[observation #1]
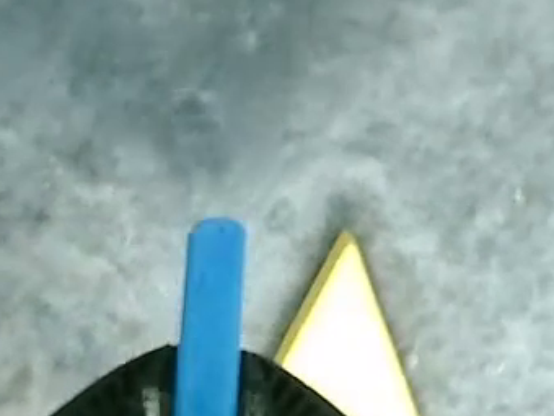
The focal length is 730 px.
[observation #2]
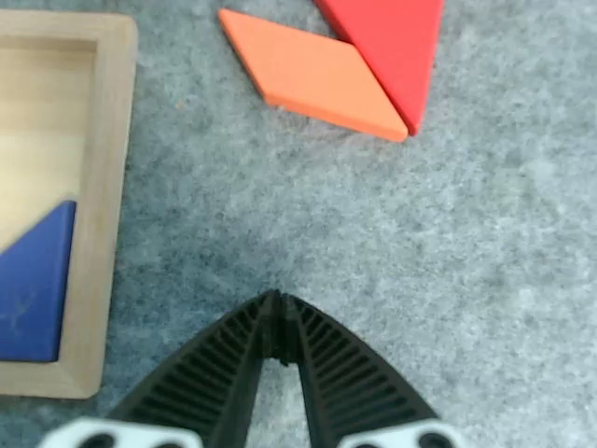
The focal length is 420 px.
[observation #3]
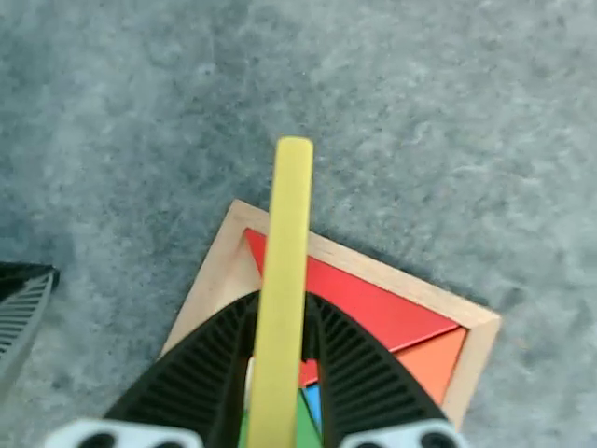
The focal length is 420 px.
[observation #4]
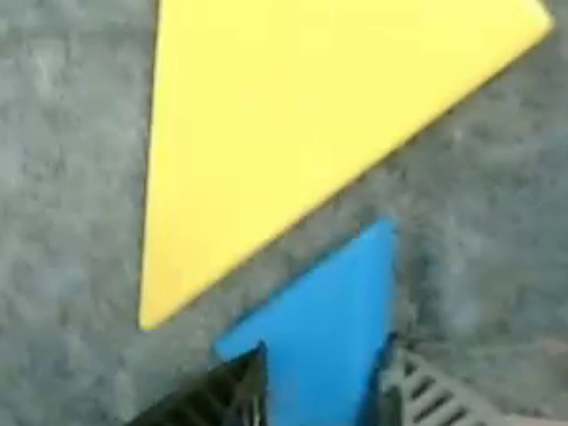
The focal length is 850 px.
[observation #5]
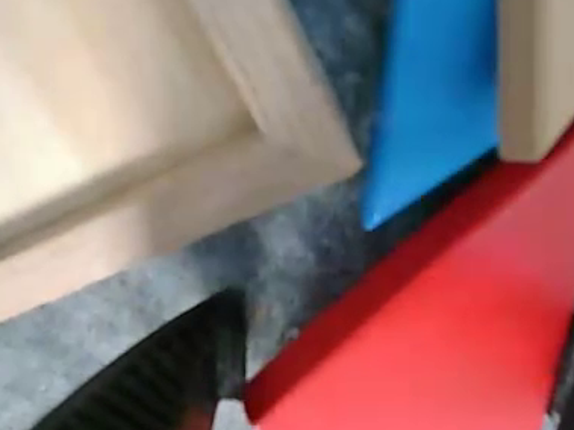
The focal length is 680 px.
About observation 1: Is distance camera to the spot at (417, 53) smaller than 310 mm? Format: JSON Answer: {"result": true}
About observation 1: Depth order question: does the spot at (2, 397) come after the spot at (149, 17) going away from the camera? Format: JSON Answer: {"result": true}
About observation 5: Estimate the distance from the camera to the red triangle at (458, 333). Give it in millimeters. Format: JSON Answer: {"result_mm": 100}
